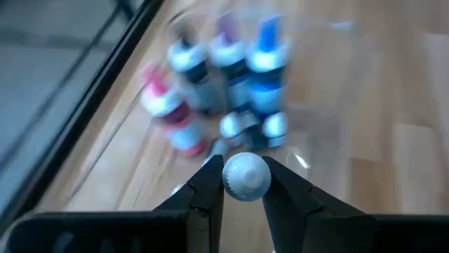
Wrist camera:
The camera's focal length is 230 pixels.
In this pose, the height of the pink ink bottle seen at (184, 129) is 10.6 centimetres.
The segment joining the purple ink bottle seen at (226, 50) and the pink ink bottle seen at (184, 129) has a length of 8.1 centimetres.
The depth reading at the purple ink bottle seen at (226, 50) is 19.6 centimetres.
